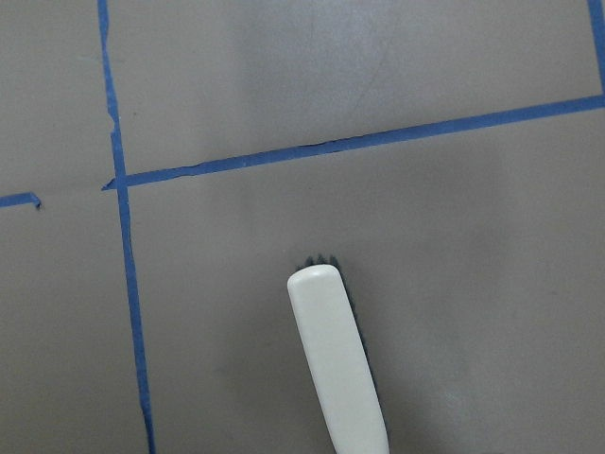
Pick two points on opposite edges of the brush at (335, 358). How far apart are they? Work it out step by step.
Real size: about 4.1 cm
Opposite edges: (309, 366), (366, 350)
Apparent size = sqrt((366 - 309)^2 + (366 - 350)^2) = 59 px
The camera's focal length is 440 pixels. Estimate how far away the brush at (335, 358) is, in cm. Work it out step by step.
Depth = focal length * real size / apparent size = 440 * 4.1 / 59 = 30.6 cm
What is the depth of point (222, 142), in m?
0.372
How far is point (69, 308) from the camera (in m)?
0.390
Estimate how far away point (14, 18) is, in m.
0.404
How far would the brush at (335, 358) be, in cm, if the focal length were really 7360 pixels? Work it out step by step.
Depth = focal length * real size / apparent size = 7360 * 4.1 / 59 = 511.5 cm
